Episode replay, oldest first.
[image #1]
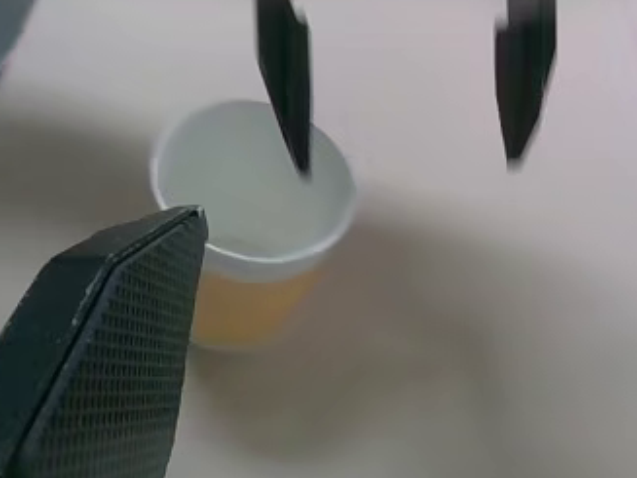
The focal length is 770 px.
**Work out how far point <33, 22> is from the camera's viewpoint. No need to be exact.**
406 millimeters from the camera.

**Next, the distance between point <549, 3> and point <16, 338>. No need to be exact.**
approx 212 millimeters

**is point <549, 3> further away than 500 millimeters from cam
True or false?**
False

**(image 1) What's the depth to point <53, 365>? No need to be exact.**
68 millimeters from the camera.

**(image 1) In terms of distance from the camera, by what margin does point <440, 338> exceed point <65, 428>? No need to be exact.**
Around 282 millimeters deeper.

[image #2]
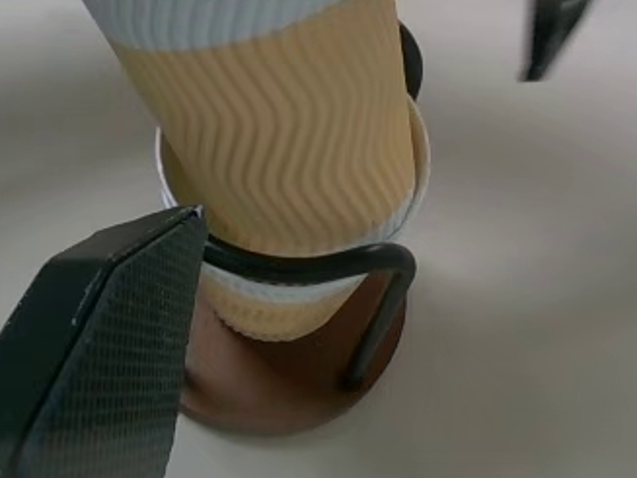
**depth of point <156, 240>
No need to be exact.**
Depth: 88 millimeters.

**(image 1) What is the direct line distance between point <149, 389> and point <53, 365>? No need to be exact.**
Close to 19 millimeters.

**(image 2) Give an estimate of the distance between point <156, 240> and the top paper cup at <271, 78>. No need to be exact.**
Close to 77 millimeters.

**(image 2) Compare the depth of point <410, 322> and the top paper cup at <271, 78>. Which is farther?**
Point <410, 322> is more distant.

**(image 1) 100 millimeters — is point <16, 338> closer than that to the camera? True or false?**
True

